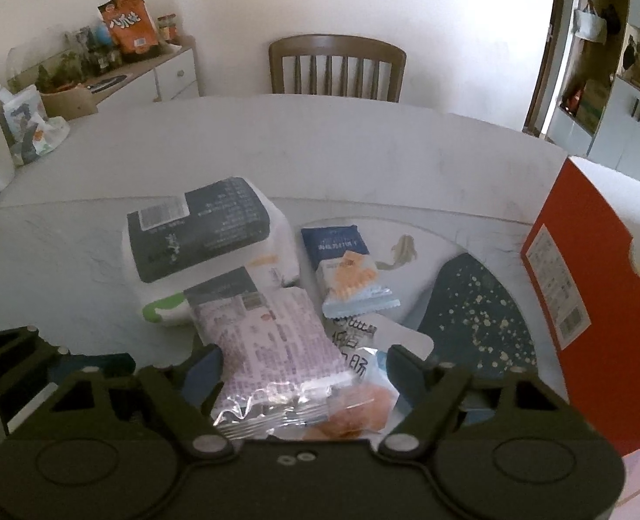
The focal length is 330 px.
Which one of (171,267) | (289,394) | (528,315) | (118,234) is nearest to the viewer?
(289,394)

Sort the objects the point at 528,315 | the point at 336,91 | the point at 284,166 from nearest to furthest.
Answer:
the point at 528,315
the point at 284,166
the point at 336,91

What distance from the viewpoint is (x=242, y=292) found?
209mm

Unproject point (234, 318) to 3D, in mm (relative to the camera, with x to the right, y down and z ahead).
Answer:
(-44, 30, 161)

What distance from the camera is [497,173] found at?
14.43 inches

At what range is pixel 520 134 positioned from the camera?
478mm

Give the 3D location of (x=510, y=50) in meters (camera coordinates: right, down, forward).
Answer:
(0.698, -0.769, 0.849)

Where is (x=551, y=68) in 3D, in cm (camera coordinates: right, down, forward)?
(206.5, -171.6, 195.1)

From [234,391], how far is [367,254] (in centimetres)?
14.0

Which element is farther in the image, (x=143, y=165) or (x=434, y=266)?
(x=143, y=165)

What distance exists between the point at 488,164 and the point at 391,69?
74.4 centimetres

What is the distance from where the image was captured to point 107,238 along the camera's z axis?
0.264m

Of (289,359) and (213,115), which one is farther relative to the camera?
(213,115)

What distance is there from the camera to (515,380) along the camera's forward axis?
76 mm

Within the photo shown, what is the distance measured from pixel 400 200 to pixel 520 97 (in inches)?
44.47

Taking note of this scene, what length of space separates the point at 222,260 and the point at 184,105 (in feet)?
1.418

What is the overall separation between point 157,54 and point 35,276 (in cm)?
90.9

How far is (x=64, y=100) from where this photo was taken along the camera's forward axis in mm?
486

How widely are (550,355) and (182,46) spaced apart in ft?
4.132

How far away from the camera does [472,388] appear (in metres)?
0.077

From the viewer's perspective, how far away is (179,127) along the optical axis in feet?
1.399

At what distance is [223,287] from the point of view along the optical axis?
0.206m

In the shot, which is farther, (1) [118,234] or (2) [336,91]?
(2) [336,91]
